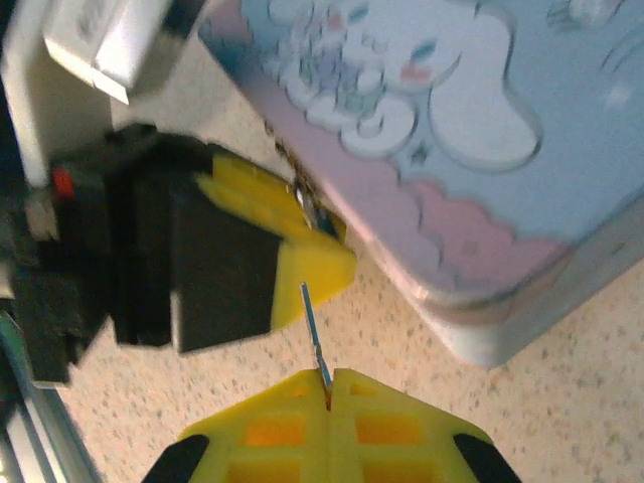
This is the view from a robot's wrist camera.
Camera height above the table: 18.2 centimetres
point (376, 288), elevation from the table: 0.0 centimetres
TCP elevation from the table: 9.6 centimetres
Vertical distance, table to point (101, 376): 0.0 centimetres
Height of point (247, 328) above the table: 8.1 centimetres
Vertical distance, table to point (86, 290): 12.5 centimetres
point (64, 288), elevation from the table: 13.0 centimetres
